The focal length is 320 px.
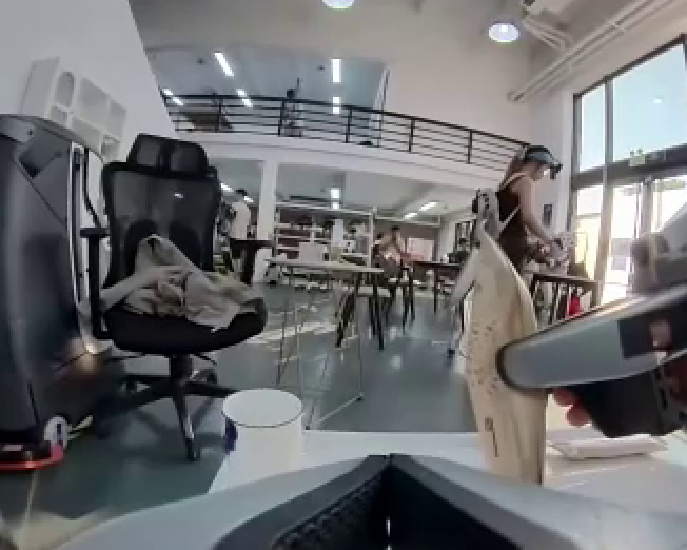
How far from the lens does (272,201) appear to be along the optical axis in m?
6.04

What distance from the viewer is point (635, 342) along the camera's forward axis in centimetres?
10.6

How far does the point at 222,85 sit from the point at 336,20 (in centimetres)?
343.6

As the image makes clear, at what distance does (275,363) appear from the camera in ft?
6.46

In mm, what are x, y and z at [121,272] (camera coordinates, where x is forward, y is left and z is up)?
(1142, 862, 20)

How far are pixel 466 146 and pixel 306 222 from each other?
12.039 feet

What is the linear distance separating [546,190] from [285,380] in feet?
20.00

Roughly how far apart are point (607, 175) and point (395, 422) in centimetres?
545.2

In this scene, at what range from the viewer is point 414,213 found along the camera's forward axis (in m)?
7.22

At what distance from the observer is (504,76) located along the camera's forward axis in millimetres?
5937

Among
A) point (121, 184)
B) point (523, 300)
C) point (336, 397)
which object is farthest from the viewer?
point (336, 397)

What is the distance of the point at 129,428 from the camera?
1064 mm

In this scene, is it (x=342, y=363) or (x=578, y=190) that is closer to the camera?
(x=342, y=363)

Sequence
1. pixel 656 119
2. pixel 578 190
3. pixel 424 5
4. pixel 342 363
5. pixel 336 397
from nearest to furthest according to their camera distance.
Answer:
pixel 336 397 → pixel 342 363 → pixel 656 119 → pixel 578 190 → pixel 424 5

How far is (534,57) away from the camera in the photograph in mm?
5644

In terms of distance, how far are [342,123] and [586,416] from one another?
7.01 metres

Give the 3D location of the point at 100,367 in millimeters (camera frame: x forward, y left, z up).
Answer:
(1098, 968, -341)

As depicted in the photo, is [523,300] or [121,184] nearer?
[523,300]

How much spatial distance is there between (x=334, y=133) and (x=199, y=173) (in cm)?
528.4

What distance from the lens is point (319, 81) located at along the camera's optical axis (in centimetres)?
700.2

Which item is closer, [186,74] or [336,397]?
[336,397]

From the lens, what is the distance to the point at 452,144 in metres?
6.13

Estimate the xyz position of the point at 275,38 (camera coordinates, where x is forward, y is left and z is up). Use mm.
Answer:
(5863, 1530, 4848)
